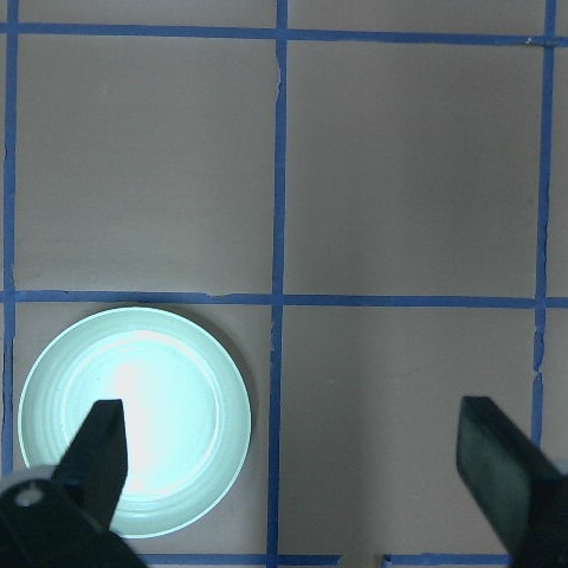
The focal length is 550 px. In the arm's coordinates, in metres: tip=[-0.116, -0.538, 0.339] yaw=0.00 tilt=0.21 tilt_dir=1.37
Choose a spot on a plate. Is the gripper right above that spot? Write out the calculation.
Plate: pixel (150, 357)
Going straight down, the gripper lands at: (258, 325)
Gap right in the picture ≈ -0.095 m
Gap up in the picture ≈ -0.026 m
Picture right, in the arm's axes = (cos(yaw), sin(yaw)) = (cos(0.00), sin(0.00)) = (1.000, 0.000)
Picture up, in the arm's axes = (-sin(yaw), cos(yaw)) = (0.000, 1.000)
Move = gap right × picture right + gap up × picture up = -0.095 × (1.000, 0.000) + (-0.026) × (0.000, 1.000) = (-0.095, -0.026) m
Goal = tip + move = (-0.116, -0.538) + (-0.095, -0.026) = (-0.211, -0.564) m
Length of the move = √((-0.095)² + (-0.026)²) = 0.098 m
Lined up (within 0.02 m)? 0.098 ≥ 0.02, so no
